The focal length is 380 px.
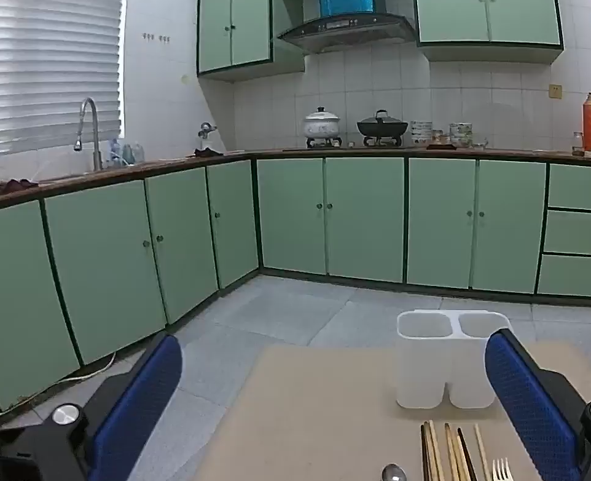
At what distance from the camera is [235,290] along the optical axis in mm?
2222

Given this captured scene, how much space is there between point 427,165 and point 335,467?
1.66m

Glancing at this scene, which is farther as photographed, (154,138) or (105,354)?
(154,138)

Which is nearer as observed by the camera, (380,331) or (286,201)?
(380,331)

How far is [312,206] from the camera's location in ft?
7.09

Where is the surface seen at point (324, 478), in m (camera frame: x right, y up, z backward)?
(0.026, -0.271, -0.366)

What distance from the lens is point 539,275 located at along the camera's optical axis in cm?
163.2

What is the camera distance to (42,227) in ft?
3.75

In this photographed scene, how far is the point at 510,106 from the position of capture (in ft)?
6.30

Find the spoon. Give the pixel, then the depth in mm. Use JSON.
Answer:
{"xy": [394, 479], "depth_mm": 349}

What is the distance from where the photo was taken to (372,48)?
224.5 centimetres

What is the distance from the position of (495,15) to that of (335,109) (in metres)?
1.27

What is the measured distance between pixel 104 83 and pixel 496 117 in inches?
92.21

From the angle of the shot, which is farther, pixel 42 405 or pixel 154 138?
pixel 154 138

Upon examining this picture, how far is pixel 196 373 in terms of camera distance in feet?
4.61

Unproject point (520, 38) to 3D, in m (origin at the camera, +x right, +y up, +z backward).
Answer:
(1.107, 1.015, -1.442)

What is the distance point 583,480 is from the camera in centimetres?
4.5

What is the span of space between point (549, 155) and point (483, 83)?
2.485 ft
